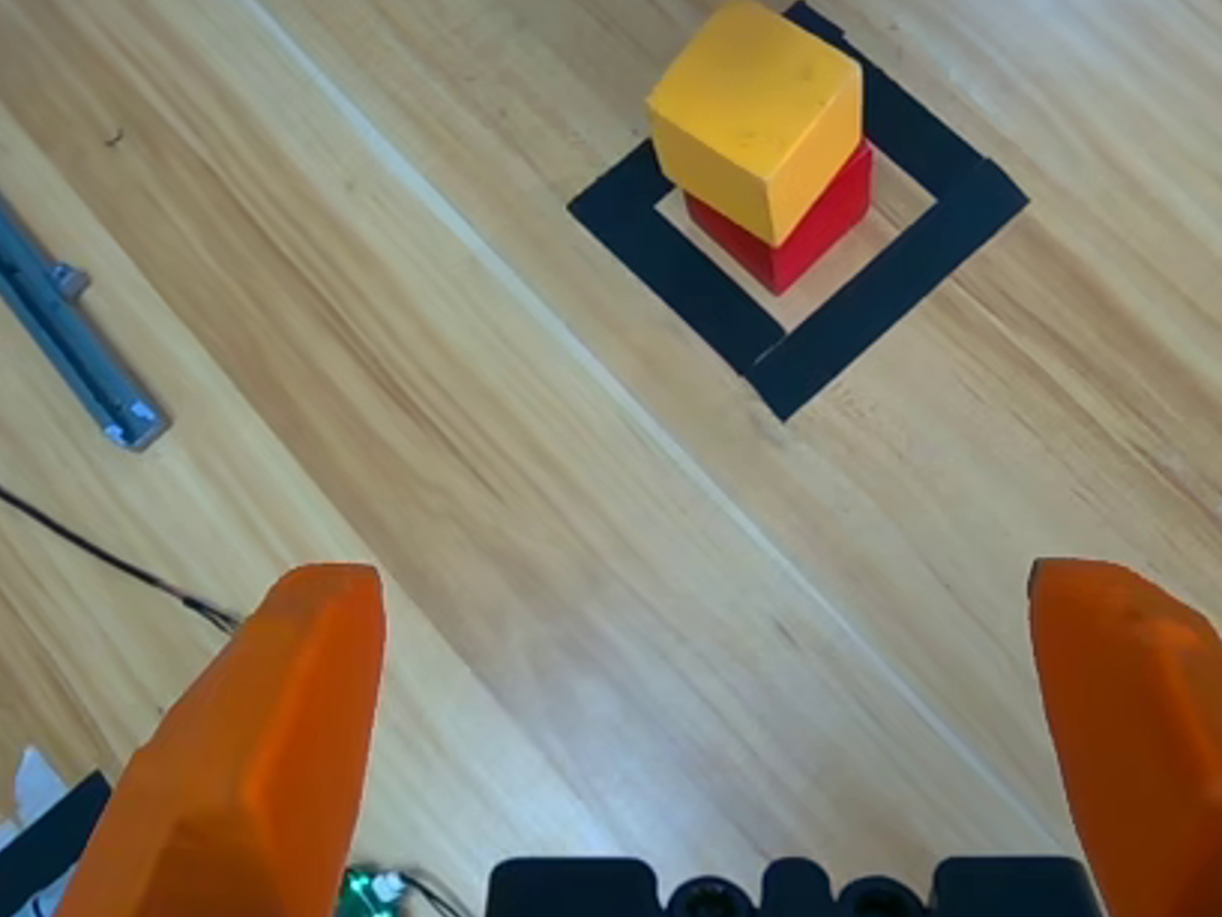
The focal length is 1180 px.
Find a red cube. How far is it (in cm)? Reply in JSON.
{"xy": [837, 211], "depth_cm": 34.3}
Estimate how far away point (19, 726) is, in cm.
36.9
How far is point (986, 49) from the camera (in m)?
0.369
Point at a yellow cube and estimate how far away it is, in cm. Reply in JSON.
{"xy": [759, 106], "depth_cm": 29.1}
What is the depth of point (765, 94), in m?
0.291
